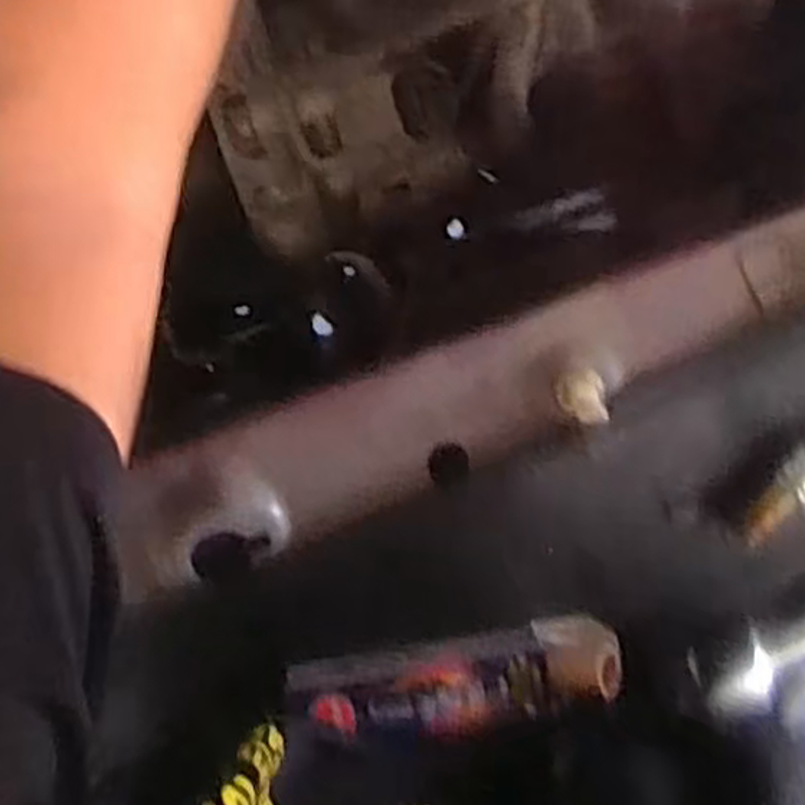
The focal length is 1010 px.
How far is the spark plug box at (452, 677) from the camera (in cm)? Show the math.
Endpoints: (286, 713), (621, 651)
Actual size ~ 12.2 cm
Apparent size = sqrt((621 - 286)**2 + (713 - 651)**2) = 341 px
Distance from the camera = focal length * actual size / apparent size = 1010 * 12.2 / 341 = 36.1 cm
